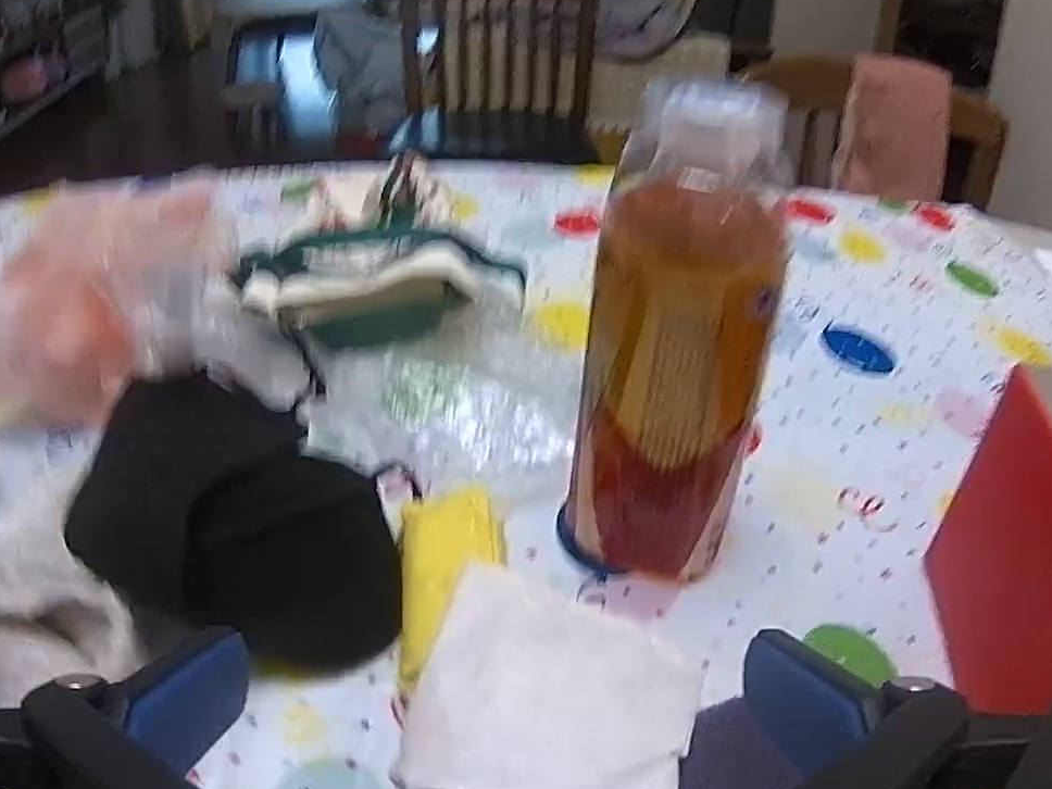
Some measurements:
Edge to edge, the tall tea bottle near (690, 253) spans 5.9 centimeters.
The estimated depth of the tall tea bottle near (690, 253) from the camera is 23.4 centimeters.
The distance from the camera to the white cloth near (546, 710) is 22.2 centimeters.
